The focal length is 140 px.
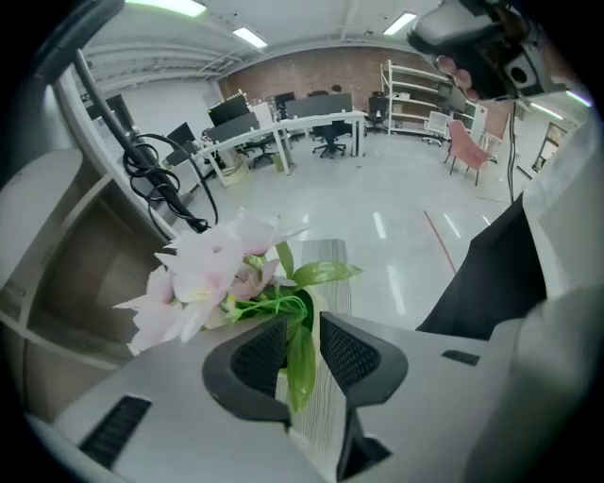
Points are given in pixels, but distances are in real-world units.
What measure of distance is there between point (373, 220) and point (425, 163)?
1.854 meters

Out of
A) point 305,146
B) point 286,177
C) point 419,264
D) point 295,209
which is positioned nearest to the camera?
point 419,264

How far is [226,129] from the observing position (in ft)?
5.306

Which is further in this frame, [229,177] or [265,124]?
[229,177]

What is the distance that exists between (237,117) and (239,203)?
124.7 cm

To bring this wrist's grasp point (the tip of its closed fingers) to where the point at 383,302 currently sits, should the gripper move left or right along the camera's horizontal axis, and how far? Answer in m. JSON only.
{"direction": "right", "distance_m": 0.556}

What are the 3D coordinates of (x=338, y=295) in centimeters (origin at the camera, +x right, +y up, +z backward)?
(6.1, -8.7, -22.1)

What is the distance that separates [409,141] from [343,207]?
2.881 metres

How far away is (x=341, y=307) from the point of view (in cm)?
20.8

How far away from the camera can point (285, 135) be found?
2012mm

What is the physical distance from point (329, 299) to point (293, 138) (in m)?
4.442

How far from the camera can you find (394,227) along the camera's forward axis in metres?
1.197

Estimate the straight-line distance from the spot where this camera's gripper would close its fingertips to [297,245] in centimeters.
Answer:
20.1

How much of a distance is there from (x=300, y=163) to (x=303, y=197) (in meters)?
1.085

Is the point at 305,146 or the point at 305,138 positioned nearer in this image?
the point at 305,146

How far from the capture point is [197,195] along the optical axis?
2.519m

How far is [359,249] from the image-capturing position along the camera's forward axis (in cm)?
114.3

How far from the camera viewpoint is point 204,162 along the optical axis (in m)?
2.773

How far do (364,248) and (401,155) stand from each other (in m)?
2.253

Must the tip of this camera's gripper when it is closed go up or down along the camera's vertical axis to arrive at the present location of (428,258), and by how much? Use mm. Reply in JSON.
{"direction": "down", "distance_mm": 83}

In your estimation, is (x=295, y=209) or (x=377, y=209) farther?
(x=295, y=209)

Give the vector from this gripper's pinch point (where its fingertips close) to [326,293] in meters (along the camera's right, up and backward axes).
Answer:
(0.033, -0.032, -0.116)

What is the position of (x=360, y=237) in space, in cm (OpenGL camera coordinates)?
(52.4, 4.8, -121.3)

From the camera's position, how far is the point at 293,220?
149.8 cm

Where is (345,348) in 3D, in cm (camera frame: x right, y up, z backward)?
(2.6, -6.3, -7.1)

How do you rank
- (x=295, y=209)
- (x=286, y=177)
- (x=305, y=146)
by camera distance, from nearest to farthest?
(x=295, y=209), (x=286, y=177), (x=305, y=146)

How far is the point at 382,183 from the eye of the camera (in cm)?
162.4
